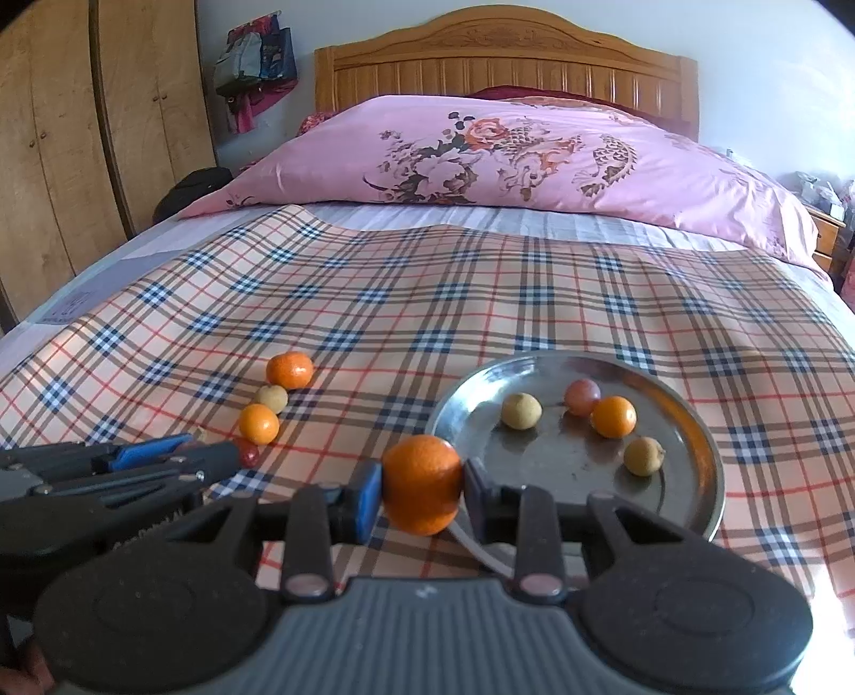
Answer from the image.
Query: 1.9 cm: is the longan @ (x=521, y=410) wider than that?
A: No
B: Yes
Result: B
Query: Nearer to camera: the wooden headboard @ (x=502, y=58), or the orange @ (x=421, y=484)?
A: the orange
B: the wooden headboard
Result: A
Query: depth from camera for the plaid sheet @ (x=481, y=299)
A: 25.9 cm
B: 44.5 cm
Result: B
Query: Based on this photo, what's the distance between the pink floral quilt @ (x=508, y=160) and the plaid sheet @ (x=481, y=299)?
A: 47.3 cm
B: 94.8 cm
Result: A
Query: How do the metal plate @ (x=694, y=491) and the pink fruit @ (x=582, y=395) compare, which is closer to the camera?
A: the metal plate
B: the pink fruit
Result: A
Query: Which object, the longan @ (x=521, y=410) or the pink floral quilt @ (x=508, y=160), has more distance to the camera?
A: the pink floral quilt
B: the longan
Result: A
